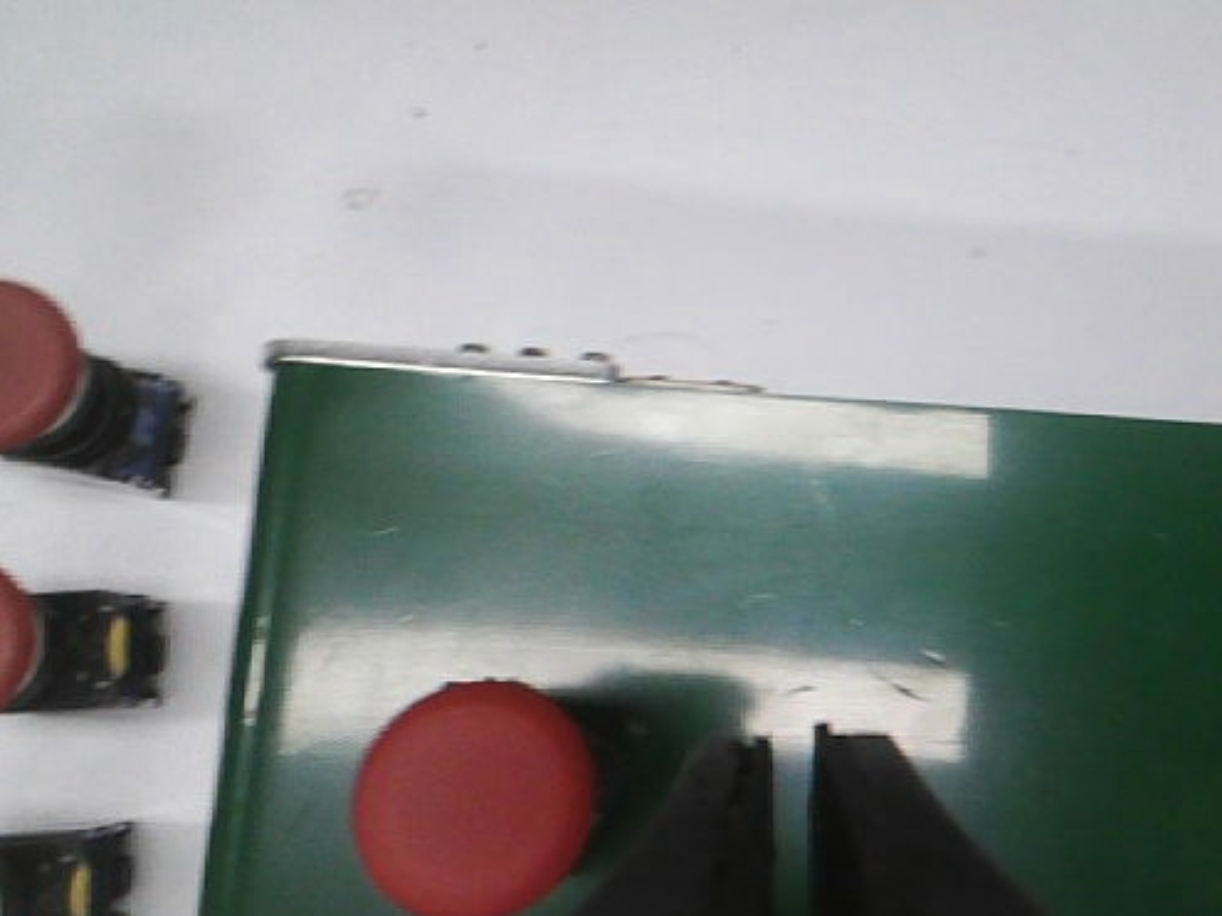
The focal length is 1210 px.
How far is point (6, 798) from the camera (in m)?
0.314
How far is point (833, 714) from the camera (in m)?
0.270
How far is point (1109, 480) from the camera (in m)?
0.279
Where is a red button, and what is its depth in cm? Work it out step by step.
Pixel: (477, 783)
Edges: (354, 803), (593, 803)
Size in the image = 593 - 354 = 239 px
True size ≈ 3.7 cm
Depth = focal length * true size / size in the image = 1210 * 3.7 / 239 = 18.7 cm
